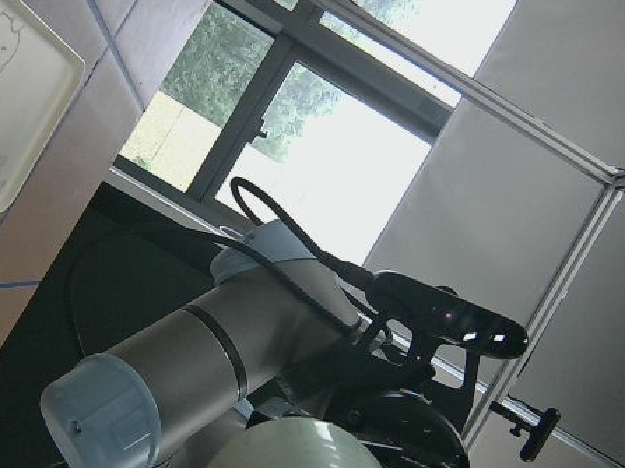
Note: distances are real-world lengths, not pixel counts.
How far from pixel (202, 322) is pixel (294, 259)?
Answer: 8.7 cm
Distance of pixel (358, 386) relative to pixel (267, 277)?
Answer: 11.1 cm
Camera-wise, pixel (358, 386) or pixel (88, 186), which is closer?
Answer: pixel (358, 386)
More than 60 cm between the camera and pixel (267, 277)? Answer yes or no.
Answer: no
